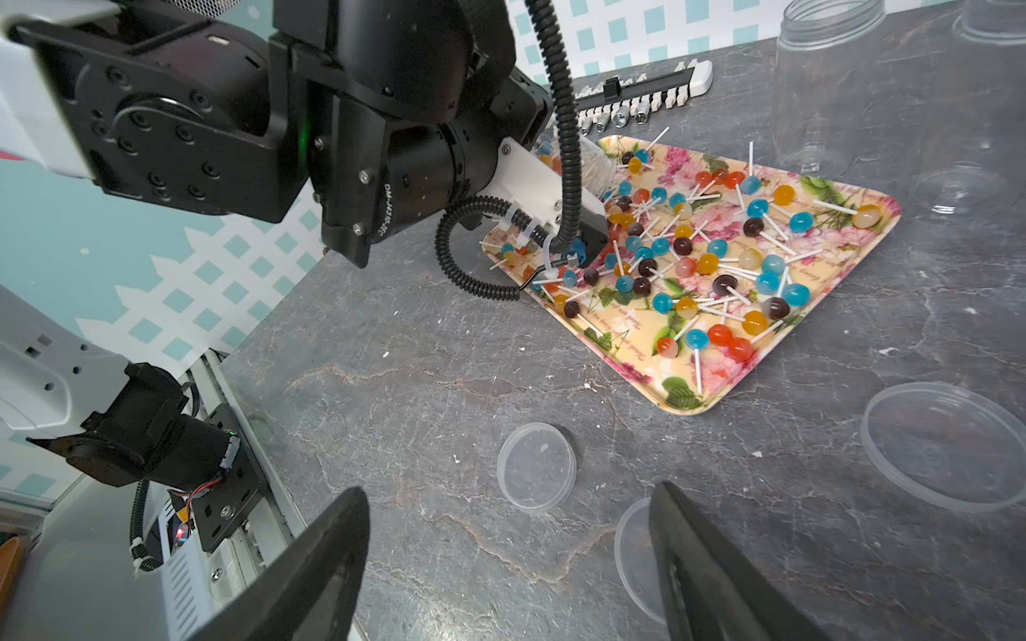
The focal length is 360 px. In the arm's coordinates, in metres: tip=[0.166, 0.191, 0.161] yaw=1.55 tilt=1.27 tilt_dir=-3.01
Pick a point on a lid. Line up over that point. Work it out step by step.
Lid: at (536, 455)
Spot straight below the gripper: (627, 603)
Error right in the picture ≈ -0.046 m
Error up in the picture ≈ 0.083 m
Picture right, in the arm's axes = (cos(yaw), sin(yaw)) = (cos(1.55), sin(1.55)) = (0.021, 1.000)
Picture up, in the arm's axes = (-sin(yaw), cos(yaw)) = (-1.000, 0.021)
Move = error right * picture right + error up * picture up = -0.046 * (0.021, 1.000) + 0.083 * (-1.000, 0.021) = (-0.084, -0.044) m
New position = tip + move = (0.166, 0.191) + (-0.084, -0.044) = (0.082, 0.147) m
Length of the move = sqrt((-0.084)^2 + (-0.044)^2) = 0.095 m
Lined up before moving (within 0.02 m)? 0.095 >= 0.02, so no
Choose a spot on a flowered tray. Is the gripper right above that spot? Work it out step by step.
Flowered tray: at (625, 319)
Spot straight below the gripper: (627, 603)
Error right in the picture ≈ 0.039 m
Error up in the picture ≈ 0.173 m
Picture right, in the arm's axes = (cos(yaw), sin(yaw)) = (cos(1.55), sin(1.55)) = (0.021, 1.000)
Picture up, in the arm's axes = (-sin(yaw), cos(yaw)) = (-1.000, 0.021)
Move = error right * picture right + error up * picture up = 0.039 * (0.021, 1.000) + 0.173 * (-1.000, 0.021) = (-0.172, 0.043) m
New position = tip + move = (0.166, 0.191) + (-0.172, 0.043) = (-0.006, 0.234) m
Length of the move = sqrt((-0.172)^2 + 0.043^2) = 0.177 m
Lined up (within 0.02 m)? 0.177 >= 0.02, so no
